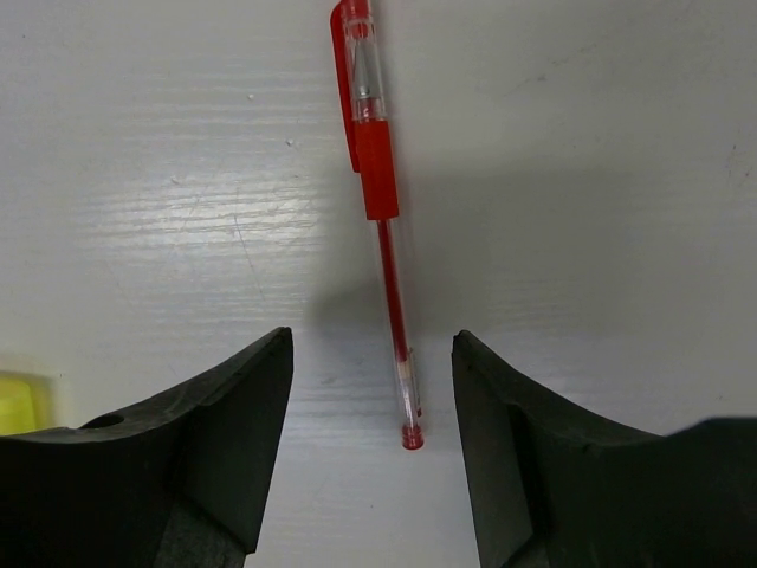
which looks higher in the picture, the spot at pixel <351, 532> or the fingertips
The fingertips

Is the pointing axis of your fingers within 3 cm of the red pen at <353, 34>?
Nope

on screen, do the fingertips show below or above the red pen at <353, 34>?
Below

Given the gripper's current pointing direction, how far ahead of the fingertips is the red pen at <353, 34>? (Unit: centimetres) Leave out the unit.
5.8

